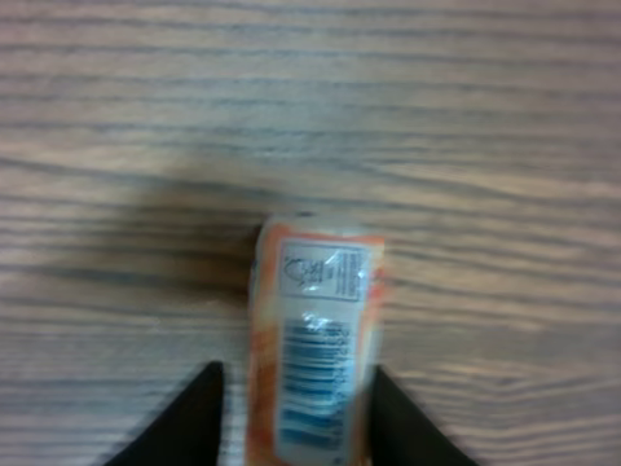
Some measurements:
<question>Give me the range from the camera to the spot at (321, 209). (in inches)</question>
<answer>Looks like 5.4 inches.</answer>
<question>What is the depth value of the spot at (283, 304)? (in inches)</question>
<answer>Close to 3.1 inches.</answer>
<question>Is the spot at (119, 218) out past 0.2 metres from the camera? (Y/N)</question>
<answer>N</answer>
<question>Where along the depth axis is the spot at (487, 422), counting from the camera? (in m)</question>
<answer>Approximately 0.152 metres.</answer>
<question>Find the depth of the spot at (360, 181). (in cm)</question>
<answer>Somewhere near 13.8 centimetres.</answer>
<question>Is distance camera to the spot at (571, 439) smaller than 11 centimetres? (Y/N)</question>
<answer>N</answer>
